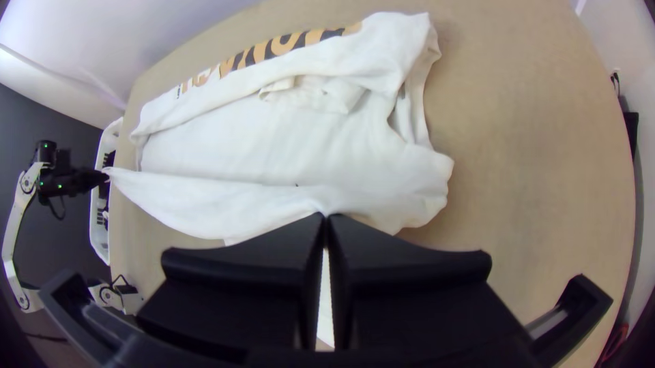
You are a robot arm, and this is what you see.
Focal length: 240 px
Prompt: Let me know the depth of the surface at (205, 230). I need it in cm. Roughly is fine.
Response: Approximately 25 cm

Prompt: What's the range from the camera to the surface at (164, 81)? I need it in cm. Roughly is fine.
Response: Approximately 48 cm

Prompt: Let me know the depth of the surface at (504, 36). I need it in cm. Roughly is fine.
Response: Approximately 20 cm

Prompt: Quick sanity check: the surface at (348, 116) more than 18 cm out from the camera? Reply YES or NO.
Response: YES

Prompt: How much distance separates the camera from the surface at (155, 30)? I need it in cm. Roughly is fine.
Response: Approximately 48 cm

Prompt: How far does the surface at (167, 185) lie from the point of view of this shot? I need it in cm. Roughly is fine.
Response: Approximately 29 cm

